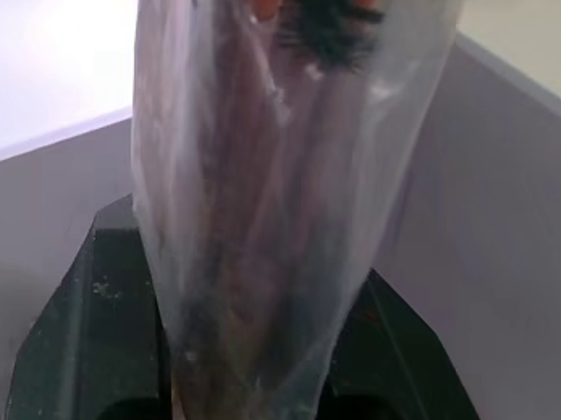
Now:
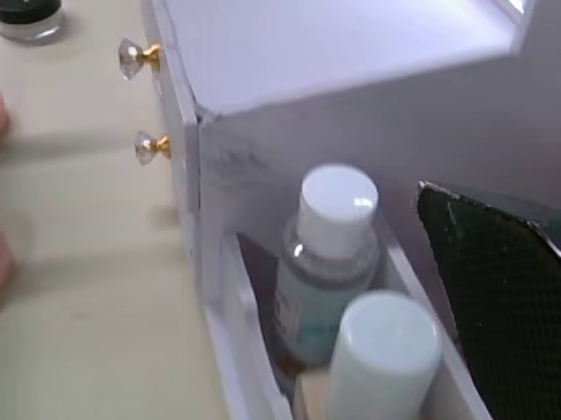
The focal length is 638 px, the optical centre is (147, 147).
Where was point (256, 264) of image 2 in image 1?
out of view
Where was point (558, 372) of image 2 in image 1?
on the gripper
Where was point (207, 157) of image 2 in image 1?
out of view
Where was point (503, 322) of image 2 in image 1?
on the gripper
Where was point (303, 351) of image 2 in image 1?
out of view
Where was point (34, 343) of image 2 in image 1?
out of view
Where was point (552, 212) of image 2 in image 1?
on the gripper
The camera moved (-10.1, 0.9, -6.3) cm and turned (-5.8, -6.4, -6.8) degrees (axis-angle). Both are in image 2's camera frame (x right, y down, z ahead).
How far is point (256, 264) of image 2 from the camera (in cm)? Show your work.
Match in image 1: out of view, so can't triangulate
Depth by eye ≈ 26.4 cm
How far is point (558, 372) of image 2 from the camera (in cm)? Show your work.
Match in image 1: it moves with the camera, so can't triangulate
Depth by eye ≈ 7.0 cm
